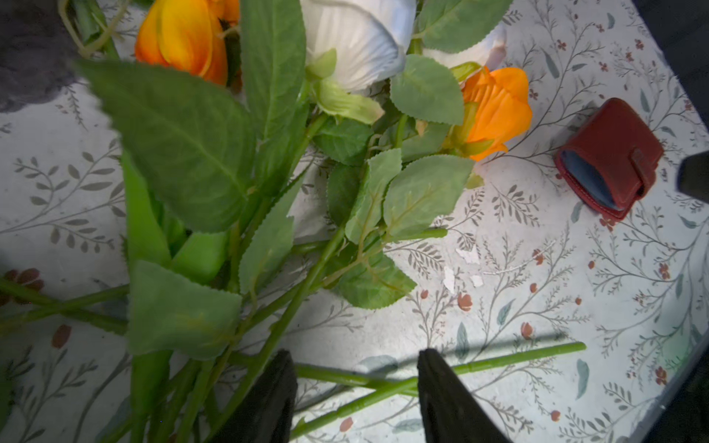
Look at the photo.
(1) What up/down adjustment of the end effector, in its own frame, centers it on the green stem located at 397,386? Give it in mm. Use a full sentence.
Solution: The up/down offset of the green stem located at 397,386 from the tool axis, in the end effector's frame, is 62 millimetres down.
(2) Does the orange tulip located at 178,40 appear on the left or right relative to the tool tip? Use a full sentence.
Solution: Horizontally, the orange tulip located at 178,40 is offset from the gripper to the left.
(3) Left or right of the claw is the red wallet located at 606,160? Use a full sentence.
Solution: Relative to the gripper, the red wallet located at 606,160 is on the right.
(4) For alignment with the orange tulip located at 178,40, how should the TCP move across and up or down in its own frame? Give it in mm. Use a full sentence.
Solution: The alignment correction needed for the orange tulip located at 178,40 in the gripper's frame is 71 millimetres to the left and 104 millimetres up.
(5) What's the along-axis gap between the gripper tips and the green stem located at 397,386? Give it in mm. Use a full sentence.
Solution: Depth-wise, along the approach, the green stem located at 397,386 lies in front of the fingers by 29 millimetres.
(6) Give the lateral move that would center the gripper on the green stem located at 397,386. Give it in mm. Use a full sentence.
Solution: To be in line with the green stem located at 397,386, the fingertips should slide 26 millimetres to the right.
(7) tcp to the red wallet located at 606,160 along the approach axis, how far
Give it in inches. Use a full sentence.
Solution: The along-axis distance from the fingertips to the red wallet located at 606,160 works out to 5.8 inches.
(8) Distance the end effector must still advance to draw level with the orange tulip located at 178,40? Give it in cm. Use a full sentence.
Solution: For the fingertips to be even with the orange tulip located at 178,40, the arm must advance 5.8 centimetres.
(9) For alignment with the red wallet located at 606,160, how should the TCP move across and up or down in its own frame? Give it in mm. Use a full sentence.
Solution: The in-plane displacement from the gripper axis to the red wallet located at 606,160 amounts to 215 millimetres to the right and 36 millimetres up.
